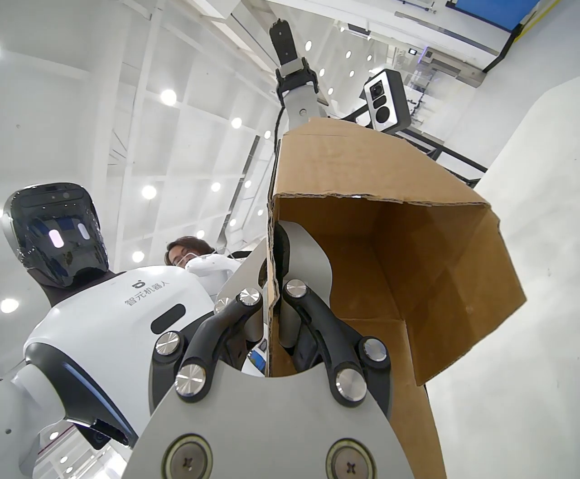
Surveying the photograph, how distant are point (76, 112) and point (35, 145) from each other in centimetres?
51.5

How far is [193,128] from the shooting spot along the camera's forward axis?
3.387 m

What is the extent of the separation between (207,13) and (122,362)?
3622 millimetres

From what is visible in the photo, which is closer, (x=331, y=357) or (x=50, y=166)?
(x=331, y=357)

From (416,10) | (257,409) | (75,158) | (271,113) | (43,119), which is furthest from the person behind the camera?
(271,113)

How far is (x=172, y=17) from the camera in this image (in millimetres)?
2417

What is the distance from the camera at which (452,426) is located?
0.814 feet

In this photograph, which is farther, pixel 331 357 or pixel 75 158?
pixel 75 158

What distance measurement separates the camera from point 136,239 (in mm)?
3562

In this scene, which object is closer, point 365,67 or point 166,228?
point 166,228

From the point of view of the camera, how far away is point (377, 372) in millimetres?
65

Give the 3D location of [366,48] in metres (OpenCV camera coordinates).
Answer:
(2.020, -4.153, 4.618)

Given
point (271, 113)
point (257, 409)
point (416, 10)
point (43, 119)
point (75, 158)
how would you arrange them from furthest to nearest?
point (271, 113), point (416, 10), point (75, 158), point (43, 119), point (257, 409)

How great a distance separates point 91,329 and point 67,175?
9.985 ft

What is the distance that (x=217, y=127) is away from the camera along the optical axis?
3.719m

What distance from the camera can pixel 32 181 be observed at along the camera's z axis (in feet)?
7.013

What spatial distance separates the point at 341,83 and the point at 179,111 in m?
4.044

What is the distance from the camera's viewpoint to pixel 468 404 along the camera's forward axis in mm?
246

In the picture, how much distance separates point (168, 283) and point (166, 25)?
3433mm

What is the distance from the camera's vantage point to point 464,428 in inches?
9.12

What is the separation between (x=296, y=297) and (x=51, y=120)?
3.179m

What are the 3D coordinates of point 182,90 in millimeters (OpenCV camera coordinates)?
(-1314, -1994, 2974)

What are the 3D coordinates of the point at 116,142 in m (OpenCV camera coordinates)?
(-1.973, -1.112, 2.626)
